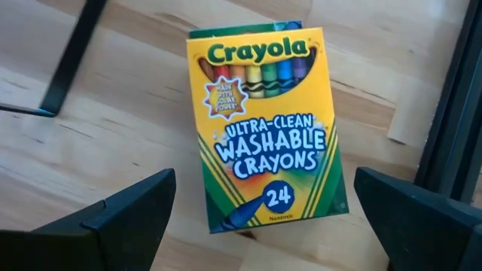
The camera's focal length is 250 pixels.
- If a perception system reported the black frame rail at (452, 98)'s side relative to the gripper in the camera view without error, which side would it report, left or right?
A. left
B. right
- B
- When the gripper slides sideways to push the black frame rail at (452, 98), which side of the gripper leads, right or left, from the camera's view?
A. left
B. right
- B
